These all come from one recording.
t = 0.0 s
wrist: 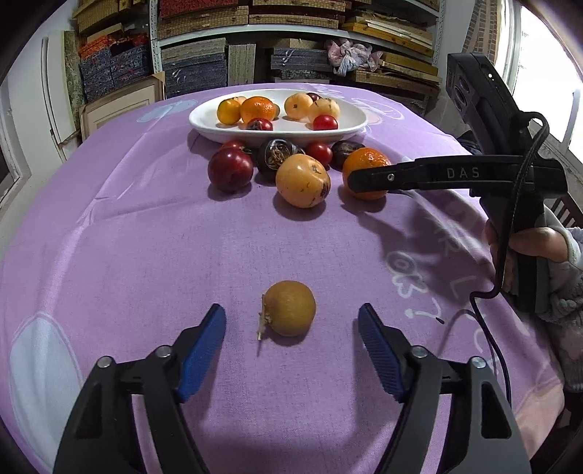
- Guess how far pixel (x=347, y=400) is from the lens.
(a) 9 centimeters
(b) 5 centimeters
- a
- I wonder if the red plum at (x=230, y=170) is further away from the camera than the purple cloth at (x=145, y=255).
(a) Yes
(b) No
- a
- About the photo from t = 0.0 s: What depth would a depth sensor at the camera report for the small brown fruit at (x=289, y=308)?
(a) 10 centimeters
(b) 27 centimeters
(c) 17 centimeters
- a
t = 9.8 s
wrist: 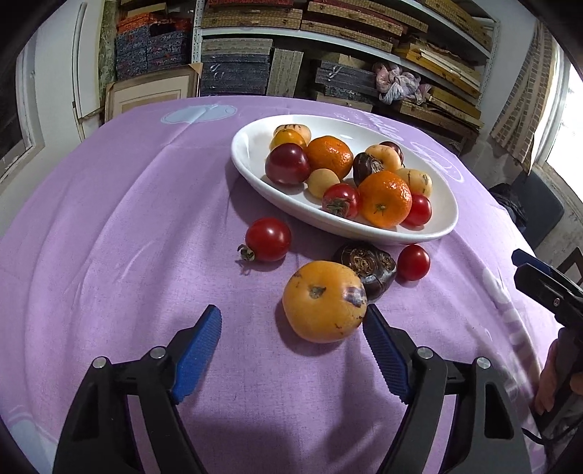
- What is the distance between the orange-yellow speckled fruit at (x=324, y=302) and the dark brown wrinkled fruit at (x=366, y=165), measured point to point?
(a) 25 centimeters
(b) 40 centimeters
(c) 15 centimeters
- c
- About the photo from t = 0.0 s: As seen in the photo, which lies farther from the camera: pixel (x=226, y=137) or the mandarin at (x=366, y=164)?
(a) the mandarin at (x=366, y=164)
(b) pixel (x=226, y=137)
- b
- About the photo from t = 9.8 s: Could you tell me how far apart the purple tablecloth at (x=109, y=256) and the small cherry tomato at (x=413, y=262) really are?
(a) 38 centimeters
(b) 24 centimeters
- b
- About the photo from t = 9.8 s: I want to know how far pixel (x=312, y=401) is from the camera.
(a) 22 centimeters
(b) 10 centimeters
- b
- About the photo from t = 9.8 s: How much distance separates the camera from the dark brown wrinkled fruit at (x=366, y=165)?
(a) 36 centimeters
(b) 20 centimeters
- b
